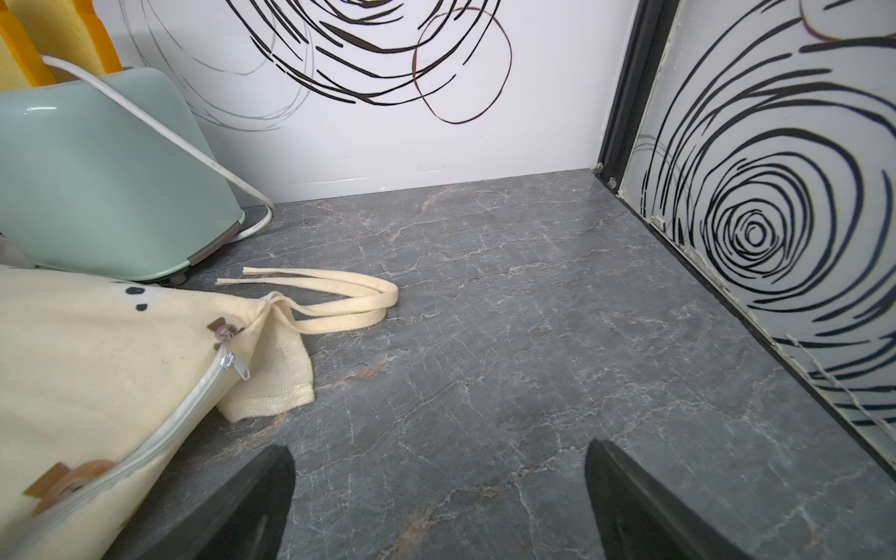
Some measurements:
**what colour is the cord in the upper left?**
the cord is white.

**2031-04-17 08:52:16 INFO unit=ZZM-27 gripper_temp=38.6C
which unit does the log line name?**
the log line names unit ZZM-27.

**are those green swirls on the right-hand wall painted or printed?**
the swirls on the right-hand wall are actually black, not green, and i can't tell how they were made.

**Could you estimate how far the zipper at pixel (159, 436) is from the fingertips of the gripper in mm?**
156

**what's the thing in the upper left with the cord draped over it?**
a toaster

